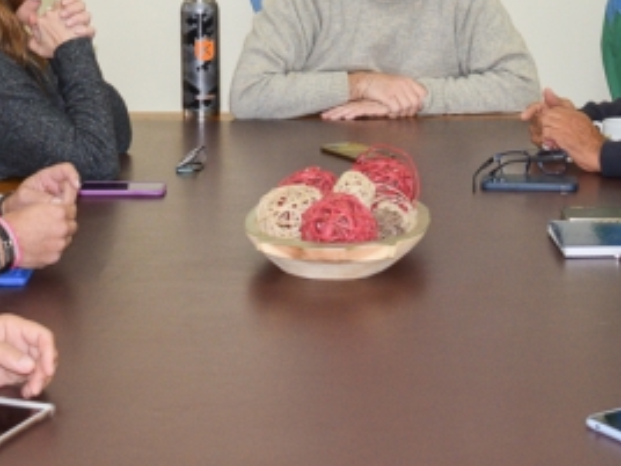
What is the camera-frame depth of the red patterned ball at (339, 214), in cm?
177.9
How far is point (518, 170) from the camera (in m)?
2.484
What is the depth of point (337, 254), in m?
1.773
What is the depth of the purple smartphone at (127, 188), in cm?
227.7
